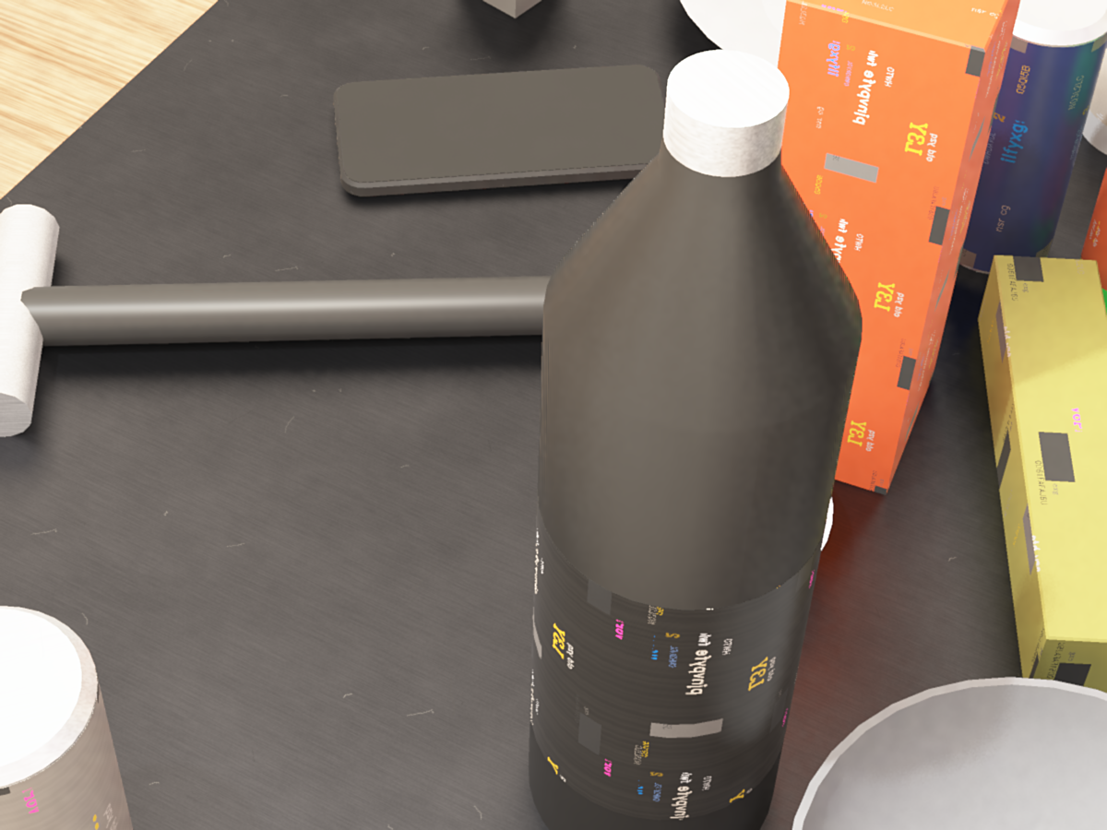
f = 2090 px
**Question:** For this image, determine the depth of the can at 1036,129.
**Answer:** 33.8 inches

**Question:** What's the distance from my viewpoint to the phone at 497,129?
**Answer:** 38.2 inches

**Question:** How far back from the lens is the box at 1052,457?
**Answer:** 31.6 inches

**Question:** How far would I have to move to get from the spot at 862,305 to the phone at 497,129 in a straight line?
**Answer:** 10.3 inches

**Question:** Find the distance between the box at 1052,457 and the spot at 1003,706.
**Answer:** 4.7 inches

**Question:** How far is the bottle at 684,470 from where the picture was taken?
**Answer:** 22.0 inches

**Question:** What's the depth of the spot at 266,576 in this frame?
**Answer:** 31.6 inches

